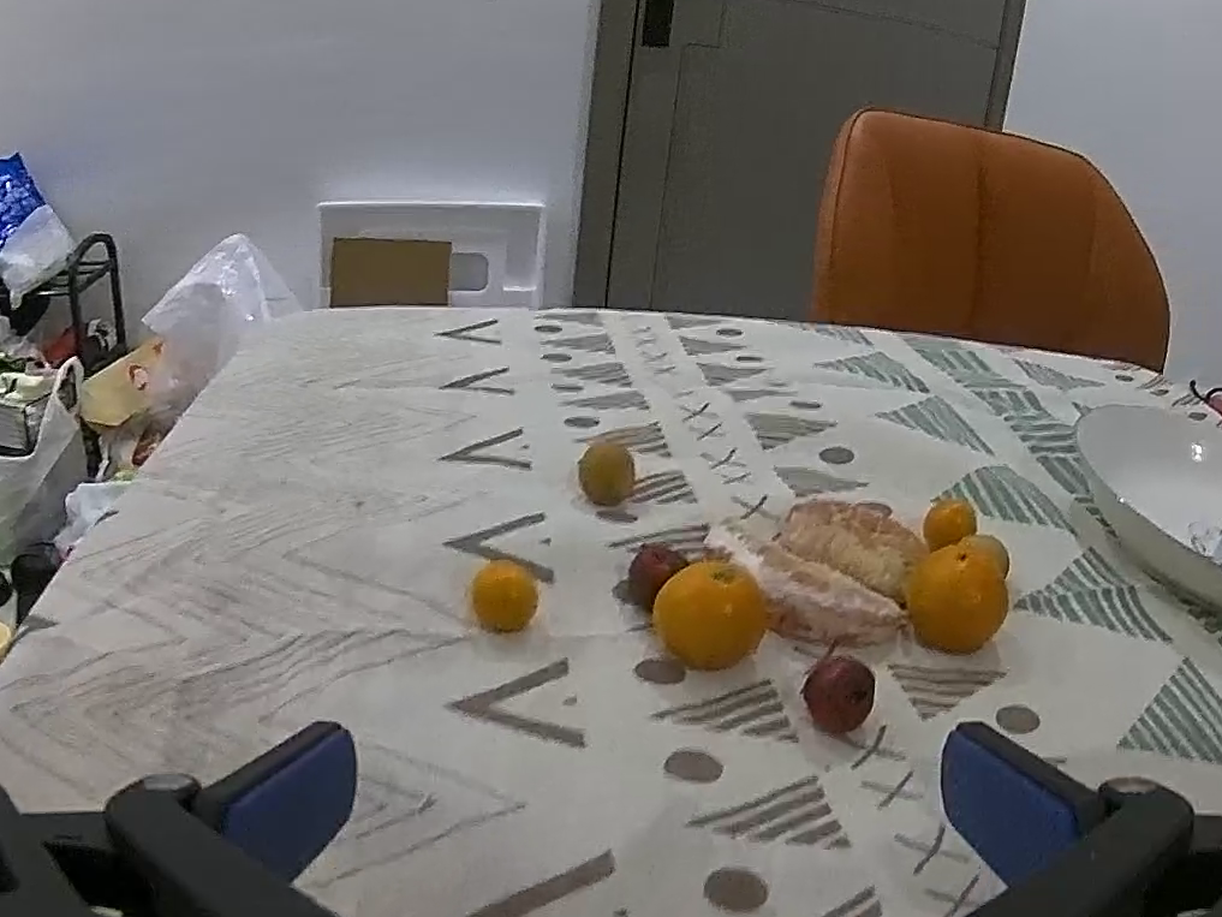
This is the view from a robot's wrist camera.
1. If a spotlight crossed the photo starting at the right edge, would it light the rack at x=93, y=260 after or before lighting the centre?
after
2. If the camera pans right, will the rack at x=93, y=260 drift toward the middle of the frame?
no
